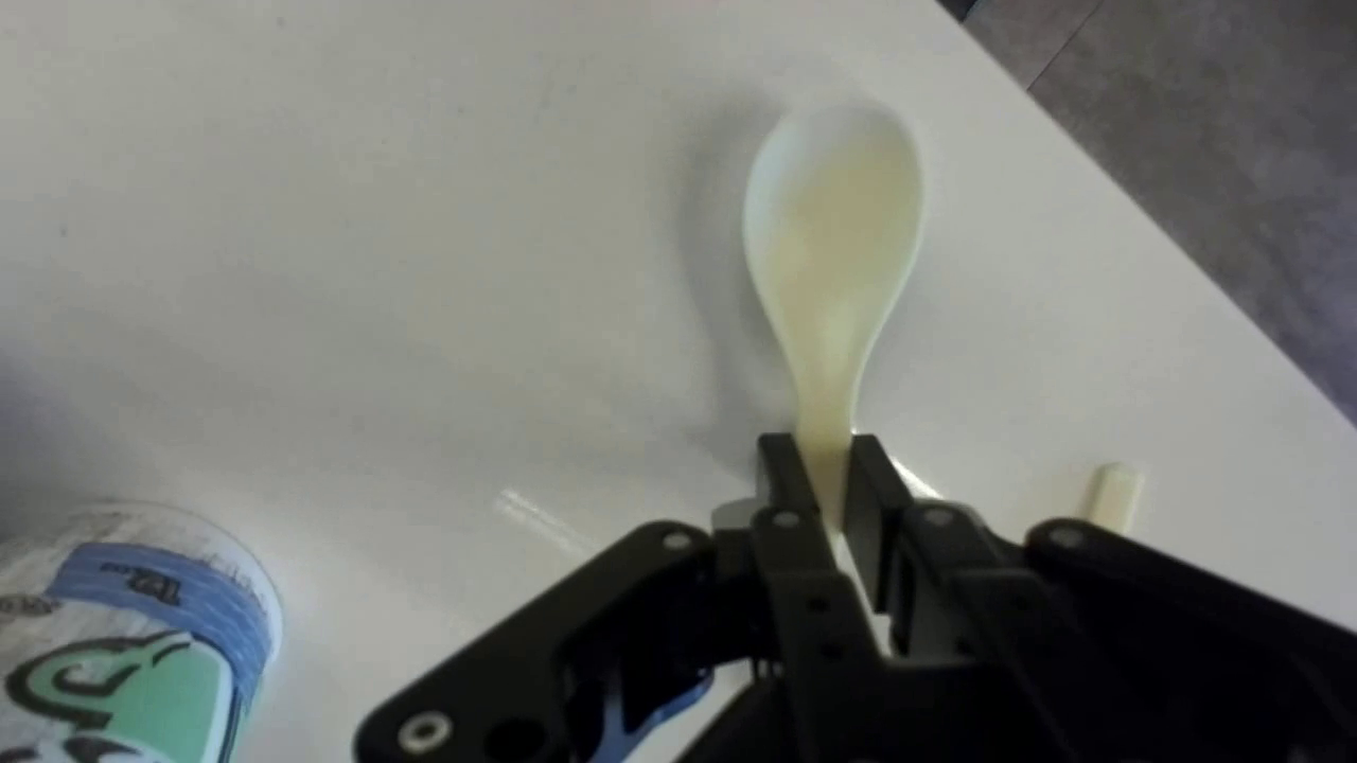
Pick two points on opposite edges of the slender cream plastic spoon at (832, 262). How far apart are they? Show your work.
Actual span ≈ 8.8 cm
Endpoints: (832, 106), (832, 530)
Apparent span = 530 − 106 = 424 px
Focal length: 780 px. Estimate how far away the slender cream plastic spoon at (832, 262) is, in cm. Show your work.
Distance = focal length × actual span / apparent span = 780 × 8.8 / 424 = 16.2 cm
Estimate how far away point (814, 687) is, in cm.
8.2
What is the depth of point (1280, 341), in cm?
112.2
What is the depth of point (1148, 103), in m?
0.99
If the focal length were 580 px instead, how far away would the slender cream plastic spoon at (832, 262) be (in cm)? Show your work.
Distance = focal length × actual span / apparent span = 580 × 8.8 / 424 = 12.0 cm
